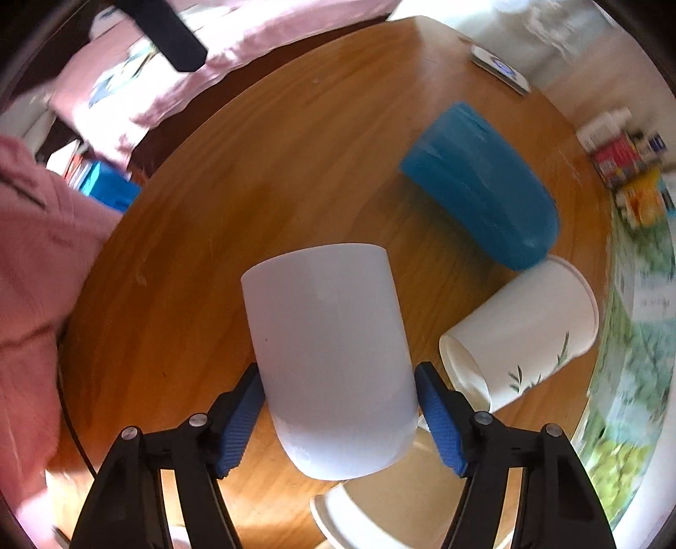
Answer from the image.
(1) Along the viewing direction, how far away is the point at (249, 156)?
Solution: approx. 150 mm
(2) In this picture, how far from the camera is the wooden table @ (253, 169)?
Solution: approx. 149 mm
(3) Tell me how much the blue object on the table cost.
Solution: I can't tell its price from the photo.
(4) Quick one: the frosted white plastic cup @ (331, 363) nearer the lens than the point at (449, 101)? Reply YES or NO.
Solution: YES
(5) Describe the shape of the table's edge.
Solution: The table has a curved, rounded edge.
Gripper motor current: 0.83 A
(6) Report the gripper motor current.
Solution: 0.83 A
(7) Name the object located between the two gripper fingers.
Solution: It is a plain white cup.
